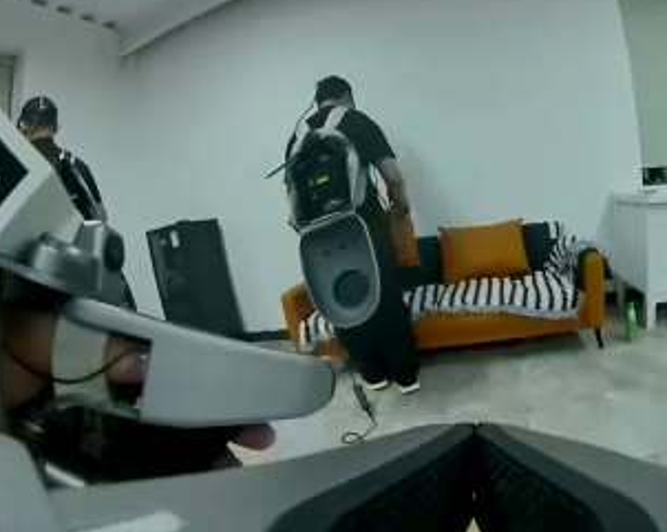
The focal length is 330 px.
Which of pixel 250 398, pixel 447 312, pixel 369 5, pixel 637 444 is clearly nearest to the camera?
pixel 250 398

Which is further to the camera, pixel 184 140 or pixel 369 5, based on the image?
pixel 184 140

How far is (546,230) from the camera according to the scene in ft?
5.72

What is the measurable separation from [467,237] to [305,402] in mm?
1872

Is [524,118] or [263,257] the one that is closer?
[524,118]

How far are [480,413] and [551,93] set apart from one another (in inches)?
75.47

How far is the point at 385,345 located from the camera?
1.50 metres

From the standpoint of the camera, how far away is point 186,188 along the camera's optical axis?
9.453 feet

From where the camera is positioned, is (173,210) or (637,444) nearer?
(637,444)

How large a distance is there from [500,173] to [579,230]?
0.66m

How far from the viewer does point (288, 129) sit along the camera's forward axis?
2.40 metres

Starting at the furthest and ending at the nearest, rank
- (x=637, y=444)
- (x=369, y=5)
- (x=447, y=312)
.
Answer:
(x=369, y=5) → (x=447, y=312) → (x=637, y=444)

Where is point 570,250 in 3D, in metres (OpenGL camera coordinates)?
(1.184, 0.081, -1.398)

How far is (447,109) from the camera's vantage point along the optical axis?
1924 millimetres

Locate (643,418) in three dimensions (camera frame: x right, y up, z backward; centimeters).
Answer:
(103.3, -57.8, -76.6)

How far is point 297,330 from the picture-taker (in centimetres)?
186.7

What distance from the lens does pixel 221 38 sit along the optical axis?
98.99 inches

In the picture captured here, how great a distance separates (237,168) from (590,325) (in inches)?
101.98

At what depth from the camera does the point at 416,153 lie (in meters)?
2.06

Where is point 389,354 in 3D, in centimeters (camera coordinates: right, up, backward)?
(24.0, -40.4, -150.3)

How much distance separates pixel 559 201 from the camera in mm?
1732

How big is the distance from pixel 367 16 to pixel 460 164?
122.5 cm

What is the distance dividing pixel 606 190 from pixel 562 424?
1556 millimetres
